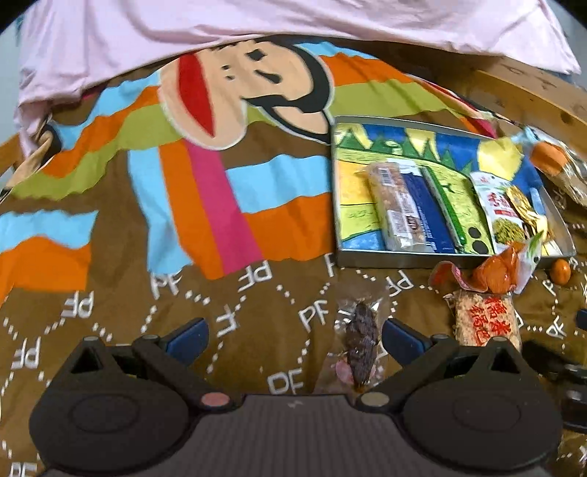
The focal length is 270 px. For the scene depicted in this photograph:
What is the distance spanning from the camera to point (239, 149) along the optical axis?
0.319 m

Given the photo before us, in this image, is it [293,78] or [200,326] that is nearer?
[200,326]

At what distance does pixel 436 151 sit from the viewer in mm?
380

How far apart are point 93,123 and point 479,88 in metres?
0.874

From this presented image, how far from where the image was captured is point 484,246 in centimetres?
28.1

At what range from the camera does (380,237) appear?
29.6 cm

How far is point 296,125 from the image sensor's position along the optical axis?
361mm

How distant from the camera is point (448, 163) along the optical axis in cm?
36.6

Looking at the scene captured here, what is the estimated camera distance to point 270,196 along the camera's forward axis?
1.022ft

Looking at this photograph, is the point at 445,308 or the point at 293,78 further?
the point at 293,78

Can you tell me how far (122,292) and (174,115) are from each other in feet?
0.835

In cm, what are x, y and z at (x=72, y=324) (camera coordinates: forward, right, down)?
(16.7, -19.0, 5.9)

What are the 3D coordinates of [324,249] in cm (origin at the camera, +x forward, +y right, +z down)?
(28.9, 3.0, -0.6)

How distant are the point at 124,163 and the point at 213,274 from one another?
189 mm

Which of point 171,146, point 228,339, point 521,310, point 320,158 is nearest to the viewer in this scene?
point 228,339

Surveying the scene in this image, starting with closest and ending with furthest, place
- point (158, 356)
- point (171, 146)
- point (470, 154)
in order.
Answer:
point (158, 356)
point (171, 146)
point (470, 154)

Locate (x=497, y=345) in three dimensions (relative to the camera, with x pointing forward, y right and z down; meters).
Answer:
(0.076, 0.074, 0.033)

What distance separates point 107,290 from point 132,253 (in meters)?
0.042

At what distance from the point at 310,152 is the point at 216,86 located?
0.192m

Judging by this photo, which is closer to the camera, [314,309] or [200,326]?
[200,326]

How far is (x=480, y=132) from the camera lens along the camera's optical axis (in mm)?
415

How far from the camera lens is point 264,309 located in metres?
0.228

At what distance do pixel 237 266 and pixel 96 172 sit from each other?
25.4 cm
